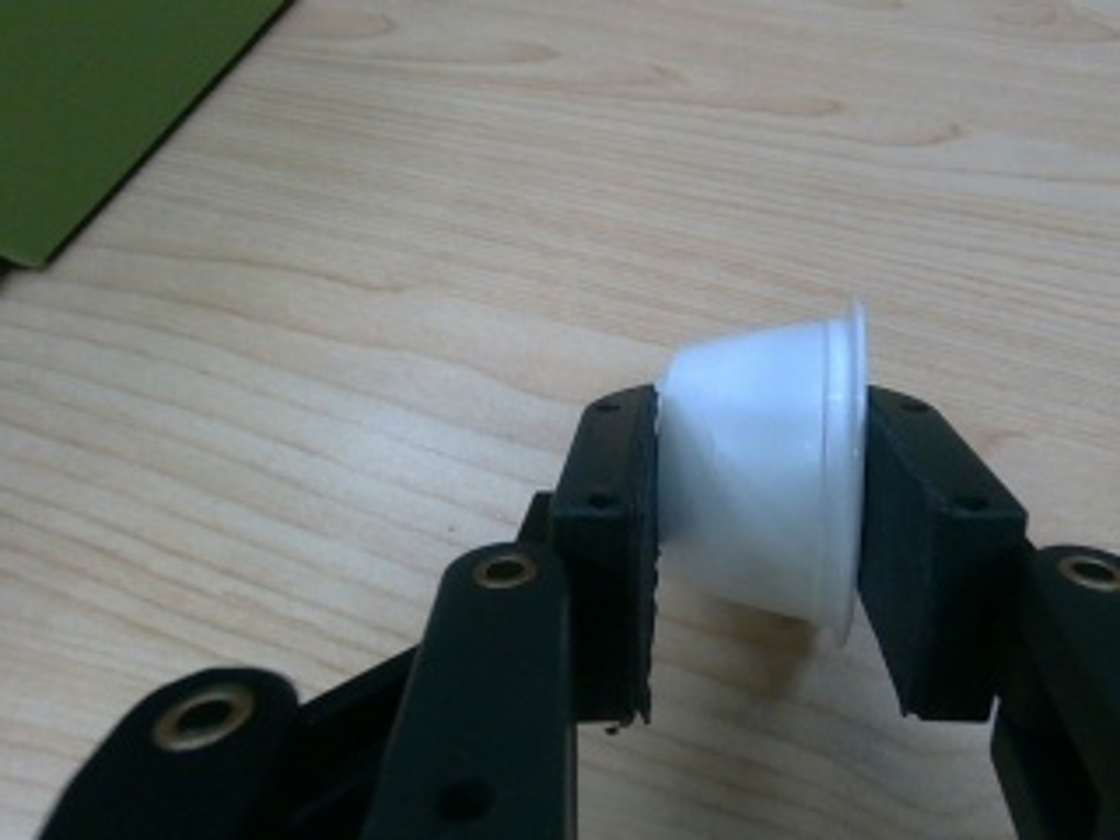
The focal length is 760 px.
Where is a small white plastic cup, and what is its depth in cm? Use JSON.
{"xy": [757, 390], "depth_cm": 9.6}
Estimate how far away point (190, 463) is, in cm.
14.6
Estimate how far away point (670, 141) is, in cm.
20.1
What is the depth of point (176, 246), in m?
0.18
